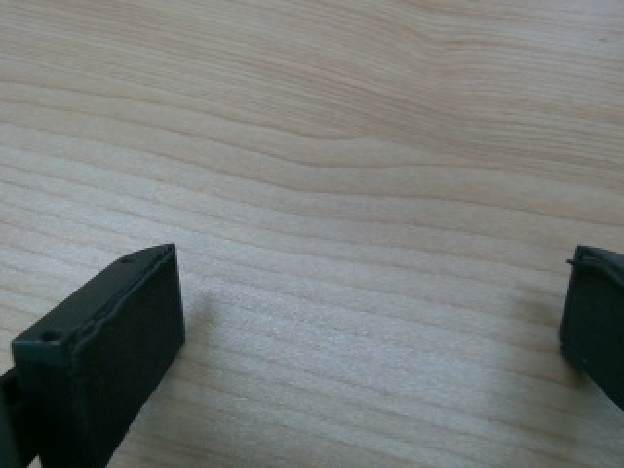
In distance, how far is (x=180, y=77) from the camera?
142 millimetres

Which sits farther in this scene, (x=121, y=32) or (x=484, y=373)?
(x=121, y=32)

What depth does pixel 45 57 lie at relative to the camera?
0.486 feet

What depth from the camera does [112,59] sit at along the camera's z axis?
14.7 cm

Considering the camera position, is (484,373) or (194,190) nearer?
(484,373)

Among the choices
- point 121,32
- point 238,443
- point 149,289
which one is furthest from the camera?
point 121,32

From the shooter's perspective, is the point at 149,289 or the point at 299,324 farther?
the point at 299,324

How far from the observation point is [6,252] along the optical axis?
118mm

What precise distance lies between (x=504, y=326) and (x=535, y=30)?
109mm

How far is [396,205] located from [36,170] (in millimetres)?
107

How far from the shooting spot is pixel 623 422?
94mm

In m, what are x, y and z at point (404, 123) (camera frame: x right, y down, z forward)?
(0.029, -0.035, 0.132)

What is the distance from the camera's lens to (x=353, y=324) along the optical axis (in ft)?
0.348

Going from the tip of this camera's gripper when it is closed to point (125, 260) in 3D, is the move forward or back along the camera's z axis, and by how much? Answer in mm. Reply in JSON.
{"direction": "back", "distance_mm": 32}

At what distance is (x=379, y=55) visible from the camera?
0.473 ft

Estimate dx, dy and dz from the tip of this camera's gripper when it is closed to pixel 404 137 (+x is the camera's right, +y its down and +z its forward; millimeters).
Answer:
(14, -36, 18)

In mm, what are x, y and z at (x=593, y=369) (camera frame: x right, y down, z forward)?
(53, 26, 77)

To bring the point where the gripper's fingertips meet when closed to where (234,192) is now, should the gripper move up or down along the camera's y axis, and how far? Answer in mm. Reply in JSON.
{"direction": "up", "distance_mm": 18}

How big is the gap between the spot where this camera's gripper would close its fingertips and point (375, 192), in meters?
0.021

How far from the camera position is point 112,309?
6.6cm

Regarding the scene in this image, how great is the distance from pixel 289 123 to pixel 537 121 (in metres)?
0.078

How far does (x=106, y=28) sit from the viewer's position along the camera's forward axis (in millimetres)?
153

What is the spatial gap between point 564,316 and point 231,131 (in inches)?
4.07

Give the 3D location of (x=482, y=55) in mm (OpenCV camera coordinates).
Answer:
(59, -61, 143)

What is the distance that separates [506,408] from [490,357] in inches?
0.46

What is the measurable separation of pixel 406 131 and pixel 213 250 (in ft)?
0.224

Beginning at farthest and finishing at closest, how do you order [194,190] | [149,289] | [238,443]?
[194,190] → [238,443] → [149,289]
